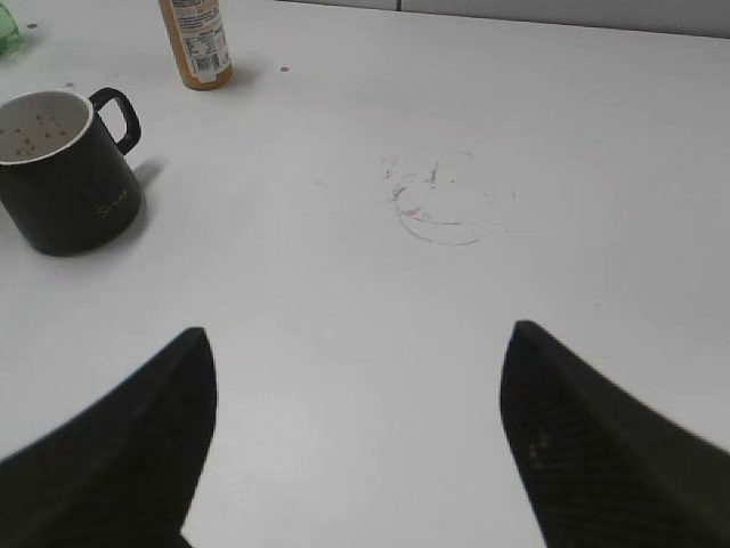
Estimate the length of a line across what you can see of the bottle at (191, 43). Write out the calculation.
Real size ≈ 4.7 cm
Endpoints: (173, 47), (224, 36)
Size in the image = √((224 - 173)² + (47 - 36)²) = 52 px
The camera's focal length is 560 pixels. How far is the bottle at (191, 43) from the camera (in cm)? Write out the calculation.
Distance from the camera = focal length · real size / size in the image = 560 · 4.7 / 52 = 50.6 cm
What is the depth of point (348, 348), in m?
0.361
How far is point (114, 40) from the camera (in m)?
0.604
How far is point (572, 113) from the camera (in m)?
0.511
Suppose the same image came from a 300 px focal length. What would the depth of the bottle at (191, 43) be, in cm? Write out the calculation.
Distance from the camera = focal length · real size / size in the image = 300 · 4.7 / 52 = 27.1 cm
